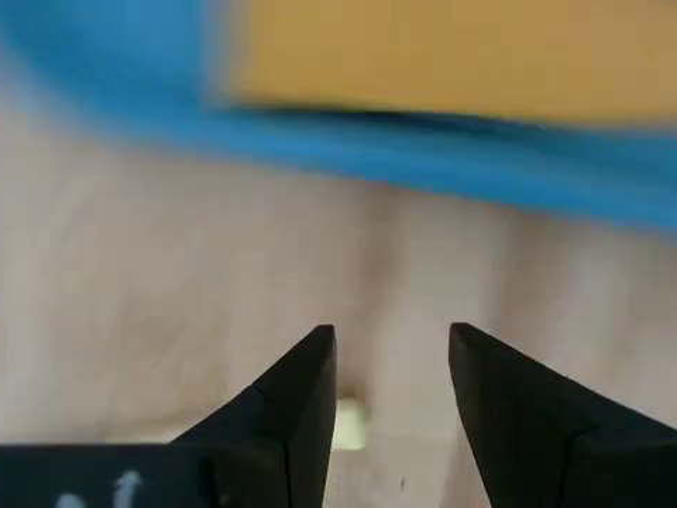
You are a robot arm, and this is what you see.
- What's the straight distance from pixel <117, 212> over to pixel <495, 401>?
A. 0.15 metres B. 0.29 metres C. 0.54 metres
- A
- Pixel <485, 212> closer than pixel <495, 401>?
A. No B. Yes
- A
- How much farther off is pixel <133, 408> than pixel <495, 160>?
A. 0.10 metres B. 0.21 metres C. 0.05 metres
- C
- What's the depth of pixel <117, 212> in this frame?
A. 0.84 metres B. 0.30 metres C. 0.17 metres D. 0.50 metres
- C
